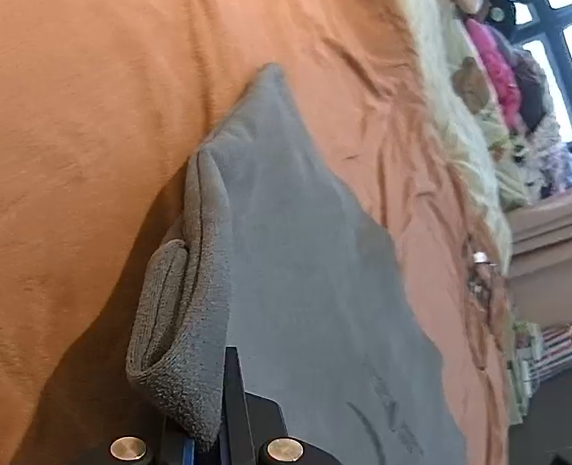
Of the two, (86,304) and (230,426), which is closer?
(230,426)

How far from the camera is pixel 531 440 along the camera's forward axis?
1.54 metres

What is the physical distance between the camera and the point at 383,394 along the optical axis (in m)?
0.35

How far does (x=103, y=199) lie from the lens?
0.586 feet

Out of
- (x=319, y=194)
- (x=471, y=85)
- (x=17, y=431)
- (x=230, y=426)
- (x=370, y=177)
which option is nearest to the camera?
(x=230, y=426)

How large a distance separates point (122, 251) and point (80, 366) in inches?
2.13

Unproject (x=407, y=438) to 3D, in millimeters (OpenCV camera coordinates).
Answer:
(119, 187, 376)

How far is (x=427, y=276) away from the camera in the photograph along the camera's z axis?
2.027 feet

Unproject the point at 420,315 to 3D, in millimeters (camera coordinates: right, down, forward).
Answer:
(169, 101, 535)

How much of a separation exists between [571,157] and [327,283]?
6.865 feet

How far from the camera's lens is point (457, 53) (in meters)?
1.40

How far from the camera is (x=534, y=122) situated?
154.9 centimetres

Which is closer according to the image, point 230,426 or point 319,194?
point 230,426

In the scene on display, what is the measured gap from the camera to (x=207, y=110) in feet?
0.88

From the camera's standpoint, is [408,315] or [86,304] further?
[408,315]

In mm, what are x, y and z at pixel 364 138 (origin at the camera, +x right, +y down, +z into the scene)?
(101, -115, 550)

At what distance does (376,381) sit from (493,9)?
76.56 inches

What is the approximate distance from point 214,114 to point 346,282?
164 millimetres

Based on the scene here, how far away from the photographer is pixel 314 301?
0.971 ft

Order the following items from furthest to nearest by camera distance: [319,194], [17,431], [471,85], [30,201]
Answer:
[471,85] > [319,194] > [30,201] > [17,431]

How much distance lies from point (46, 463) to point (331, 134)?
0.41 metres

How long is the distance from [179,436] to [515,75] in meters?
1.85

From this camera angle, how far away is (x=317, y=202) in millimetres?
339
